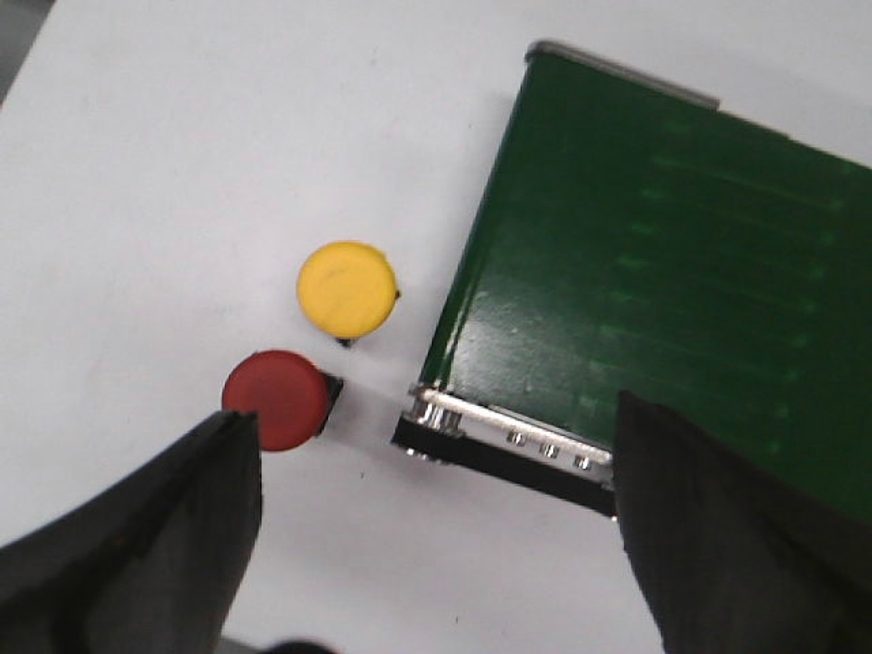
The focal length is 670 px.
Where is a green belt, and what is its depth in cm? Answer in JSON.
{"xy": [654, 286], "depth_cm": 27.1}
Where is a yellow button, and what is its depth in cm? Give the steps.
Position in the image: (348, 289)
Endpoints: (313, 253), (383, 323)
Size in the image = sqrt((383 - 313)^2 + (323 - 253)^2) = 99 px
Real size: about 3.9 cm
Depth = focal length * real size / size in the image = 670 * 3.9 / 99 = 26.4 cm
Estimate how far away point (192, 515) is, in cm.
8.7
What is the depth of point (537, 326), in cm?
26.5
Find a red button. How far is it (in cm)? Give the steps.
Position in the image: (274, 398)
Endpoints: (231, 371), (323, 427)
Size in the image = sqrt((323 - 231)^2 + (427 - 371)^2) = 108 px
Real size: about 4.0 cm
Depth = focal length * real size / size in the image = 670 * 4.0 / 108 = 24.8 cm
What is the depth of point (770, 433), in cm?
26.8
